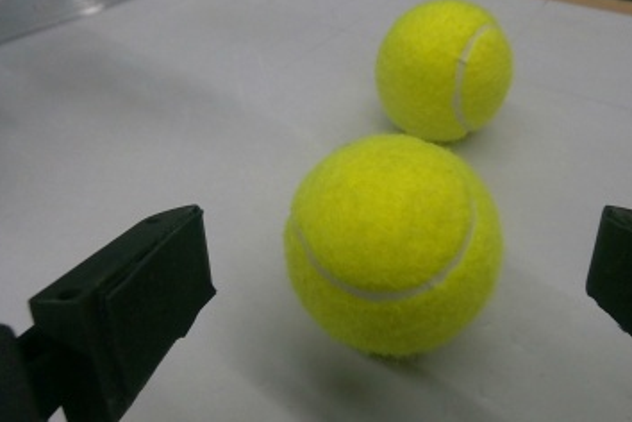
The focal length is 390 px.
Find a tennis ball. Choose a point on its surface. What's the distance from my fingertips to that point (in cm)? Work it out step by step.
Where the fingertips would meet: pixel (395, 237), depth ~ 11.2 cm
Tennis ball: pixel (393, 238), depth ~ 9.1 cm
Forward = object depth - fingertip depth = 9.1 - 11.2 = -2.1 cm
Right of the fingertips ~ -0.2 cm
Down from the fingertips ~ -0.1 cm
Total distance = sqrt(forward**2 + right**2 + down**2) = sqrt((-2.1)**2 + (-0.2)**2 + (-0.1)**2) = 2.1 cm
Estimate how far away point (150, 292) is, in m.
0.068
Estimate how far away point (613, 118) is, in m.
0.223
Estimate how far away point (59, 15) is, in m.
0.319
